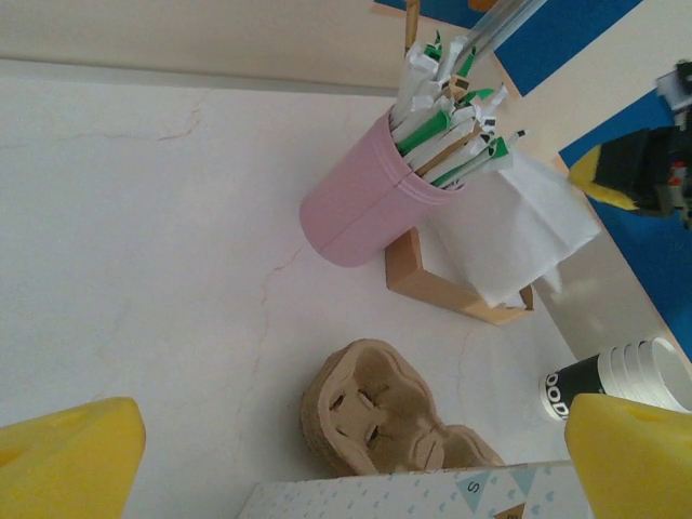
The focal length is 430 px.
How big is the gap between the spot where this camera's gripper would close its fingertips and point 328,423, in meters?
0.231

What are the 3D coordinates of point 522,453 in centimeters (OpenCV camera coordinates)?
(21.6, 23.9, 51.8)

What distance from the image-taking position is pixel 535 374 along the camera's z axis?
60.4 cm

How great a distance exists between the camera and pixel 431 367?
494 mm

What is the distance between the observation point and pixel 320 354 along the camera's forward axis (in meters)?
0.416

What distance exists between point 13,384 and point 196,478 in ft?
0.449

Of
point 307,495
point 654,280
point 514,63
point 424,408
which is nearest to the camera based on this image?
point 307,495

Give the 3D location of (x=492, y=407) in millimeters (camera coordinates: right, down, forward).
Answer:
(180, 183, 523)

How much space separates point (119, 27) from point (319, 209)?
0.260m

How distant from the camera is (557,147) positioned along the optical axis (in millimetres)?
695

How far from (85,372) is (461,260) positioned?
39.0cm

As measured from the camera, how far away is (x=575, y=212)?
413mm

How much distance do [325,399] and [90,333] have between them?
0.592 ft

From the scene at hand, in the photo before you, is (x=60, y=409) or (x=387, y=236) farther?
(x=387, y=236)

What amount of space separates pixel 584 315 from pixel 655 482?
746 mm

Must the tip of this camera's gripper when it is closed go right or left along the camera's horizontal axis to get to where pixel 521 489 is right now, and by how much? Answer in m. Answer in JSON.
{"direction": "right", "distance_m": 0.061}

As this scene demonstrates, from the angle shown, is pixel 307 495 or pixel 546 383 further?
pixel 546 383

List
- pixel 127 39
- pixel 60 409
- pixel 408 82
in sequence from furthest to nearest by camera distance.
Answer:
pixel 127 39, pixel 408 82, pixel 60 409

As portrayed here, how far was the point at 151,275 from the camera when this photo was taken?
0.355 m

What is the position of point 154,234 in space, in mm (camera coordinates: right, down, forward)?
(-169, -22, 372)

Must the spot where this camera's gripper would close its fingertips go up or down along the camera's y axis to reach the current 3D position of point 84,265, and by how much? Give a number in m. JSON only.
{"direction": "up", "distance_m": 0.030}

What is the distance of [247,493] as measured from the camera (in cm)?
32.3

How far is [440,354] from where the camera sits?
51.2cm

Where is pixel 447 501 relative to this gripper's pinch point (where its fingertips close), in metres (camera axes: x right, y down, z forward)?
(0.039, 0.063, 0.077)

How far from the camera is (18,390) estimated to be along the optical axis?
0.273m

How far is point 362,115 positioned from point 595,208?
39.9 cm

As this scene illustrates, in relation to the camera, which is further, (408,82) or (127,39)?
(127,39)
